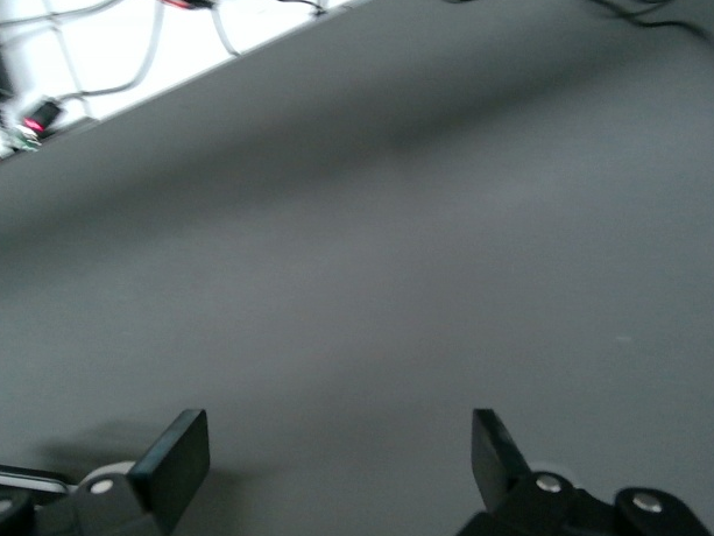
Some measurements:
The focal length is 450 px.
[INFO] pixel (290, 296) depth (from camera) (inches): 24.6
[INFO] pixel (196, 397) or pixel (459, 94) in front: pixel (459, 94)
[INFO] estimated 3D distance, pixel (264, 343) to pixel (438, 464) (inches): 11.6
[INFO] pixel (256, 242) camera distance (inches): 24.6
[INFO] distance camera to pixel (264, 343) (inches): 25.2
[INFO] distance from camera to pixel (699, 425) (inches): 21.9
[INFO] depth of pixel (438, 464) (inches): 24.3
